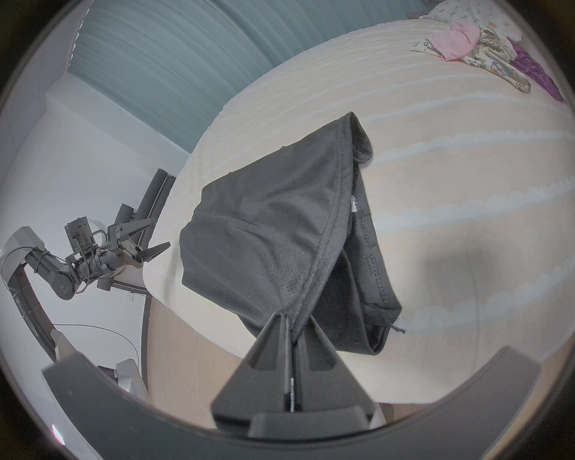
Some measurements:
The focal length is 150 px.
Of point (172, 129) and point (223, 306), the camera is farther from point (172, 129).
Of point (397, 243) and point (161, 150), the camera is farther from point (161, 150).
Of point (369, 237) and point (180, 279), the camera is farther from point (180, 279).
